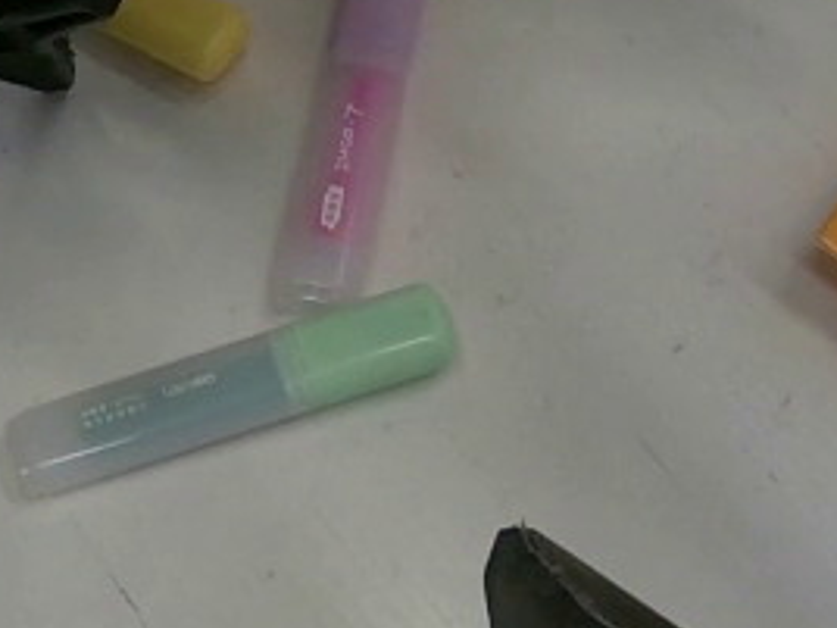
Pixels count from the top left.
Counting pixel rows from the top of the image, which of the purple highlighter at (348, 160) or the green highlighter at (382, 342) has the higher row index?
The green highlighter.
Sweeping your gaze up the frame from its lower edge, which would you notice first, the purple highlighter at (348, 160) or the green highlighter at (382, 342)?
The green highlighter.
